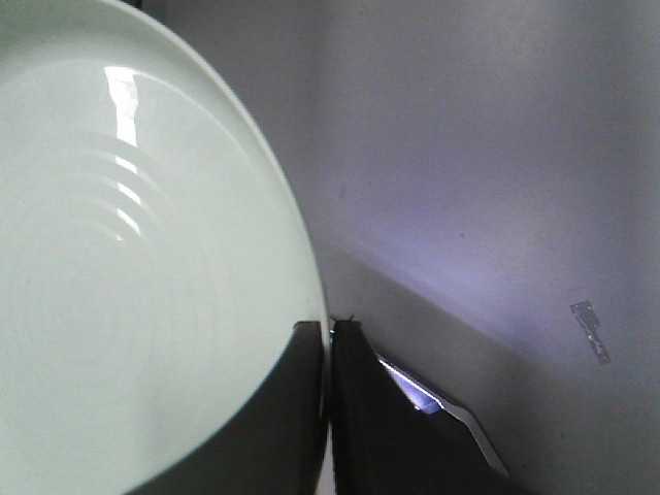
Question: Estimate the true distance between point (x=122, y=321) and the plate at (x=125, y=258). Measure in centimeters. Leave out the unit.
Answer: 1.9

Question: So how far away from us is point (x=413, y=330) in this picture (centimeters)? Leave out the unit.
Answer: 107.1

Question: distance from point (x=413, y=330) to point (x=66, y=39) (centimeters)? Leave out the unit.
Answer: 99.4

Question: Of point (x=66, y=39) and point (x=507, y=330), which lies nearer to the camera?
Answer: point (x=66, y=39)

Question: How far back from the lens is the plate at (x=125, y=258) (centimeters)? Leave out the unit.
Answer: 15.0

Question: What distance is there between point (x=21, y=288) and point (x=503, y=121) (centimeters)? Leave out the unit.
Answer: 101.5

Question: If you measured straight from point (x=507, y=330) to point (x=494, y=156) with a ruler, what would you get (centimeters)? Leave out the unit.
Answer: 35.3

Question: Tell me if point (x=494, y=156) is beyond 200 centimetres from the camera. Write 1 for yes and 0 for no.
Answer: 0

